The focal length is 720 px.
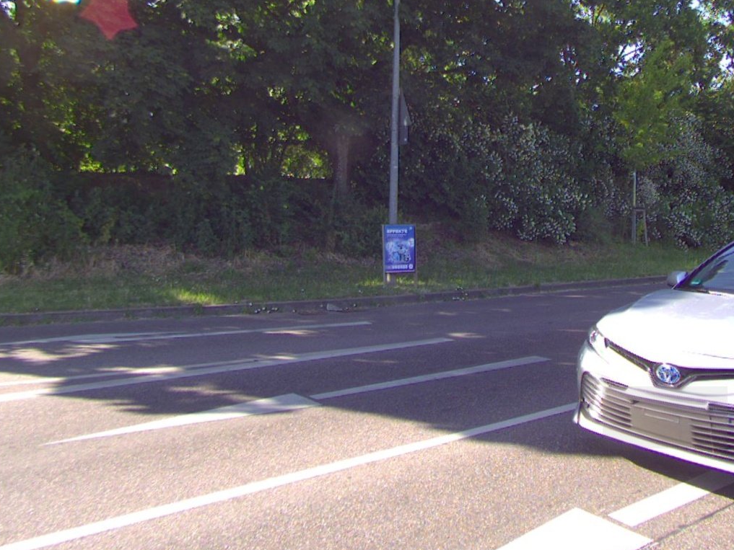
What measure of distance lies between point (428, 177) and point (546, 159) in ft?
15.9

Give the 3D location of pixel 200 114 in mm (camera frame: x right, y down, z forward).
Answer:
(-3138, -2927, 13563)

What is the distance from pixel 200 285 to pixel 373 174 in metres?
7.39

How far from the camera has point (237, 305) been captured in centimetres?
1132

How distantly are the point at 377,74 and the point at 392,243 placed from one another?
3875 millimetres

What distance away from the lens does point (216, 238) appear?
47.5ft

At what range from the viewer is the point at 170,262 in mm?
13799

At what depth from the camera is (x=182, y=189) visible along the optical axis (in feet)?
47.3

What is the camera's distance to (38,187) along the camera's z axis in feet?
44.9

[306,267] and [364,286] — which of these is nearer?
[364,286]

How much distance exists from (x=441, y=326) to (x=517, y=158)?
1190 centimetres

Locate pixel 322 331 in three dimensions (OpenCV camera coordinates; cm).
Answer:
(-56, 69, 926)

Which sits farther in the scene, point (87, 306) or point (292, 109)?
point (292, 109)

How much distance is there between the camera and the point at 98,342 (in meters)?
8.55

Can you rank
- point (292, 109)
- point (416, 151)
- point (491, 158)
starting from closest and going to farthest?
point (292, 109) < point (416, 151) < point (491, 158)

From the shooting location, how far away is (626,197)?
24043mm

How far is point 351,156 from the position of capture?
18986 millimetres

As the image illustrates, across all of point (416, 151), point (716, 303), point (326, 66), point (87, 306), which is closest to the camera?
point (716, 303)

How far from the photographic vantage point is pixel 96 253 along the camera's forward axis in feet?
43.3

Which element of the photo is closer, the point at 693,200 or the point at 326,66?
the point at 326,66

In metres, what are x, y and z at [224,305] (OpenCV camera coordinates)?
(-2.18, 0.45, 11.23)

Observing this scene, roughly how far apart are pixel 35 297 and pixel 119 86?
3.47 meters

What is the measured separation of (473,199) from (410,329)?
9293mm
